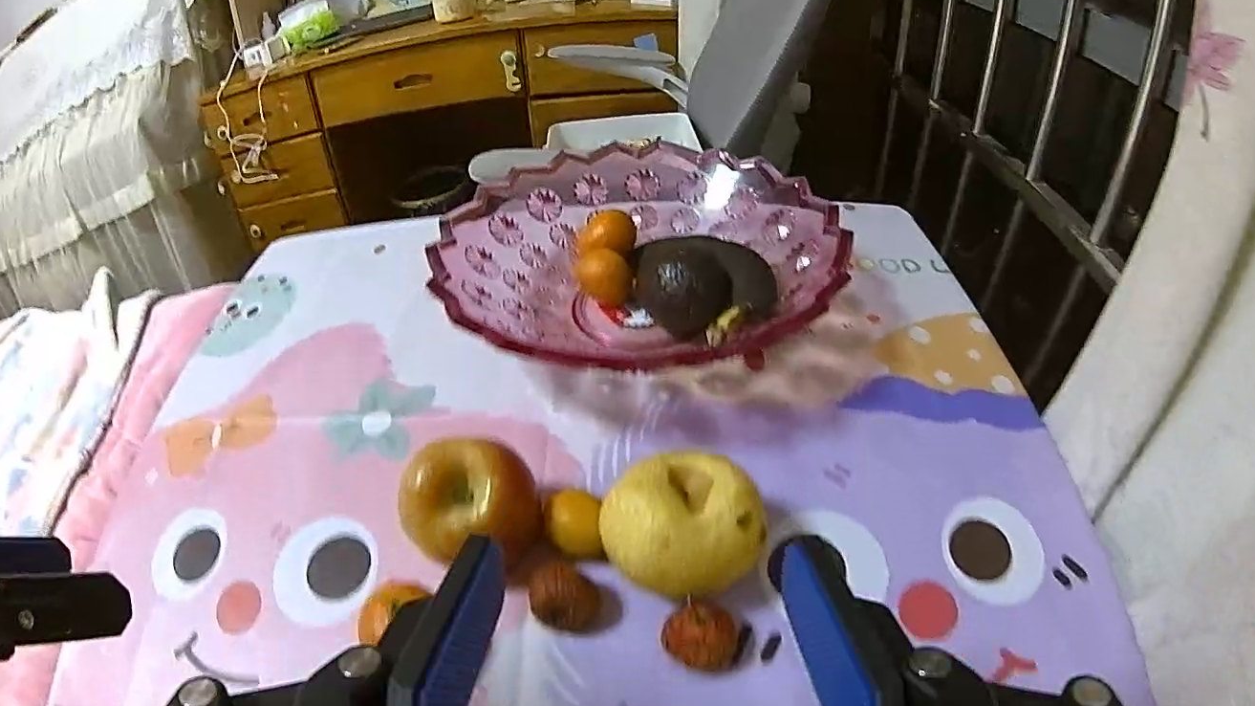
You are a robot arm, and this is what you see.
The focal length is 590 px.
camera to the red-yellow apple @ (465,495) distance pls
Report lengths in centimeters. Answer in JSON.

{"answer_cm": 24.9}

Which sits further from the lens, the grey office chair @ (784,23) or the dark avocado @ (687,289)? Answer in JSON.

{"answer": "grey office chair"}

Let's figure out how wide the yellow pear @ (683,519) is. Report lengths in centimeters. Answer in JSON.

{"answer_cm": 7.0}

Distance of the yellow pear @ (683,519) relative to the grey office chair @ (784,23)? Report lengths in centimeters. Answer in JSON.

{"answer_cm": 54.3}

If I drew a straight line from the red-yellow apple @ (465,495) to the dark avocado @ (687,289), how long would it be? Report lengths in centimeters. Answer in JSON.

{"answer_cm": 18.4}

